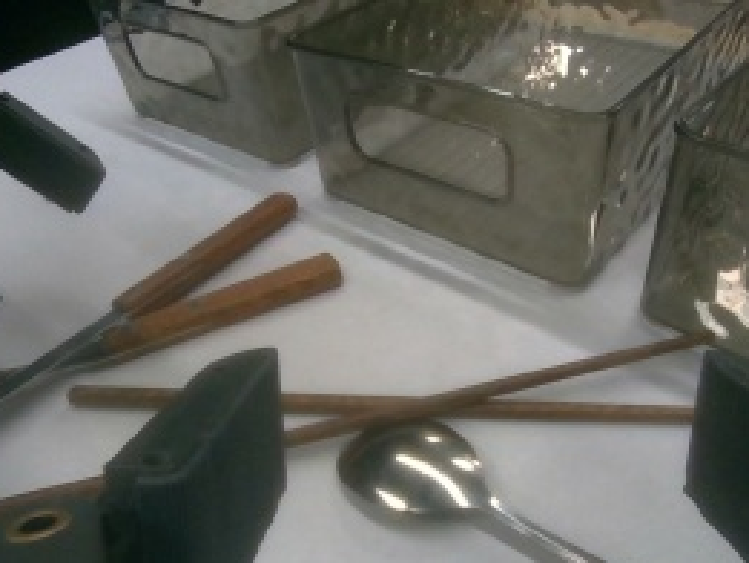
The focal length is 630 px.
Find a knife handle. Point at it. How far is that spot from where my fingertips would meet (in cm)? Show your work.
Where the fingertips would meet: at (478, 381), depth ≈ 11.2 cm
Knife handle: at (170, 282), depth ≈ 26.6 cm
Ahead = object depth - fingertip depth = 26.6 - 11.2 = 15.4 cm
Right of the fingertips ≈ -11.9 cm
Down from the fingertips ≈ -3.3 cm
Distance = sqrt(ahead^2 + right^2 + down^2) = sqrt(15.4^2 + (-11.9)^2 + (-3.3)^2) = 19.7 cm
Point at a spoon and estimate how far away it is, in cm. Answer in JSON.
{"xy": [406, 466], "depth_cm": 20.3}
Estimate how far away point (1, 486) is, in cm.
21.2
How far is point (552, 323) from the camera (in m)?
0.25
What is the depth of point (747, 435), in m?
0.09
